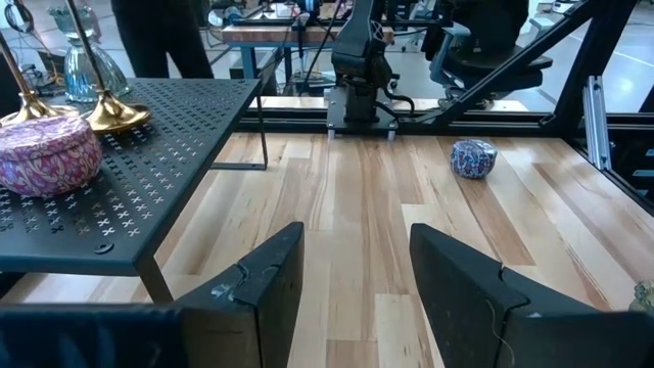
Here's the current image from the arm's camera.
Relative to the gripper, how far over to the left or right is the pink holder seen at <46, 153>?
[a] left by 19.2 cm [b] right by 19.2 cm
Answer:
a
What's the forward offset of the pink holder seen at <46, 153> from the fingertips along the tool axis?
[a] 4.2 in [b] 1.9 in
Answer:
a
